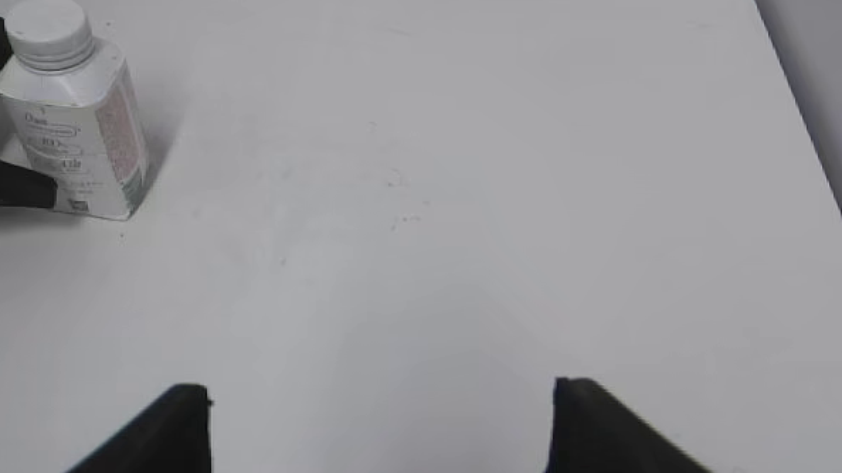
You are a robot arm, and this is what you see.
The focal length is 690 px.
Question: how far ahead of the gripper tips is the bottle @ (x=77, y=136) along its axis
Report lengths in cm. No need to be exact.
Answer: 29

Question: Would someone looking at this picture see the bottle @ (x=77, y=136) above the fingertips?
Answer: yes

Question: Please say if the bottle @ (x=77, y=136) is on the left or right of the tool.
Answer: left

